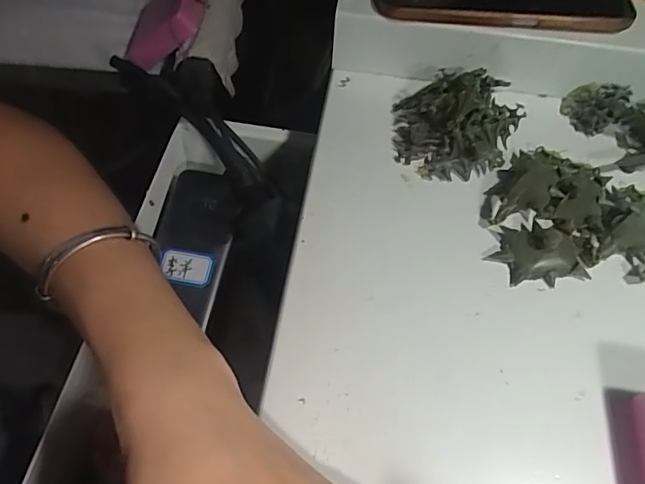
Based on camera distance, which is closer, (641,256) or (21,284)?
(641,256)

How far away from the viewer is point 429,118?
0.315 metres

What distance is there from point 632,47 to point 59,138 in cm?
35.5

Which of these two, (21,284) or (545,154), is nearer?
(545,154)

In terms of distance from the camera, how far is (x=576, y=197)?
0.285m

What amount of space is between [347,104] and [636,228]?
19.5 cm

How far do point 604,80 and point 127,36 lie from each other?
46.9 cm

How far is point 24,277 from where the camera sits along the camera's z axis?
880mm

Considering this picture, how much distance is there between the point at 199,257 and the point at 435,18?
0.221 m

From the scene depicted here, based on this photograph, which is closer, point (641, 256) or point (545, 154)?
point (641, 256)

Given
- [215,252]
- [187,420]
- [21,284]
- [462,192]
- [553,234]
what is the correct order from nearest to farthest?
1. [187,420]
2. [553,234]
3. [462,192]
4. [215,252]
5. [21,284]

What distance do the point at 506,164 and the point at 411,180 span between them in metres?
0.062

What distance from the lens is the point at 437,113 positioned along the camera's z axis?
1.022 feet

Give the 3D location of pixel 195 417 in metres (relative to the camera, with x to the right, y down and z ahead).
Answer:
(-0.045, 0.063, 0.172)

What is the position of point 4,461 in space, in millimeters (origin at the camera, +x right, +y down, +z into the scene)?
(-205, 141, 312)

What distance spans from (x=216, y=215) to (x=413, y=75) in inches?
6.86

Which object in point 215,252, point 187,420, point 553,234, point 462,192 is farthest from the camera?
point 215,252

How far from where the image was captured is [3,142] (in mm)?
250

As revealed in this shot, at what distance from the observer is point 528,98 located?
13.67 inches

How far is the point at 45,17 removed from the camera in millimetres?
542

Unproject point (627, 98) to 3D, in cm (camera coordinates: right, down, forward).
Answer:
(20.1, -9.4, 31.8)

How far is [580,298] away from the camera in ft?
0.864

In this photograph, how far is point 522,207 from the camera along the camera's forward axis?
0.287m
